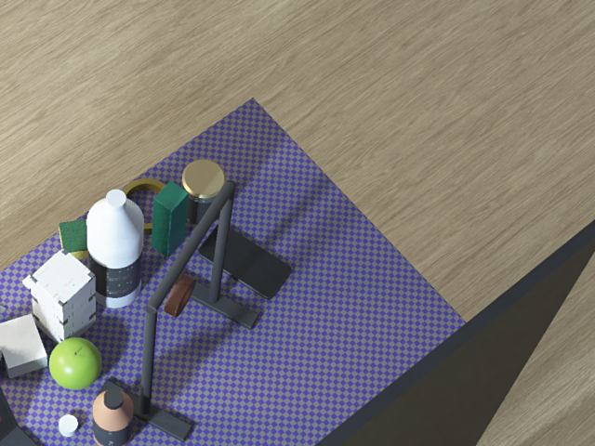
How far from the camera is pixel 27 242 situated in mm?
3624

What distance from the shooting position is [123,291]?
8.817 ft

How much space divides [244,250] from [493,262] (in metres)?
1.063

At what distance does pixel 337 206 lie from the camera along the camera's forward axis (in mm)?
2870

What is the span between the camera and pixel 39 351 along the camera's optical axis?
8.678 ft

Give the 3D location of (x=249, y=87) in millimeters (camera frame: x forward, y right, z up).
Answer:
(3863, -112, 317)

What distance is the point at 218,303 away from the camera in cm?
275.1

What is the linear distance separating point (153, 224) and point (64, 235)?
0.507 feet

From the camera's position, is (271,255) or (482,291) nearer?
(271,255)

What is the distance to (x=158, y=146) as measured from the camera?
3.767 metres

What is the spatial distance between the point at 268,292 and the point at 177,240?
0.176 m

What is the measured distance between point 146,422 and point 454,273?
122.2 cm

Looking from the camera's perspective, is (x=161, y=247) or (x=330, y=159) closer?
(x=161, y=247)

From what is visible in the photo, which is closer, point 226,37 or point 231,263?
point 231,263

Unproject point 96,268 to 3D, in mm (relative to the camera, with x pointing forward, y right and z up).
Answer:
(2626, -320, -72)

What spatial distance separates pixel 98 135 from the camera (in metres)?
3.764

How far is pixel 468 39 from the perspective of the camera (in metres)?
3.989

